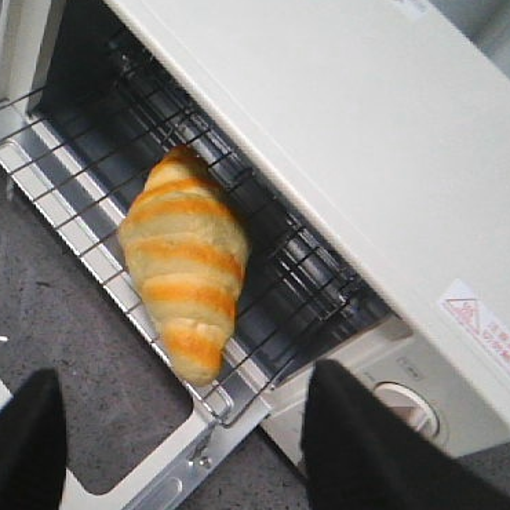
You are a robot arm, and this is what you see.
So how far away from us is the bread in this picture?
15.1 in or so.
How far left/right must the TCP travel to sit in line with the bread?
0.1 in left.
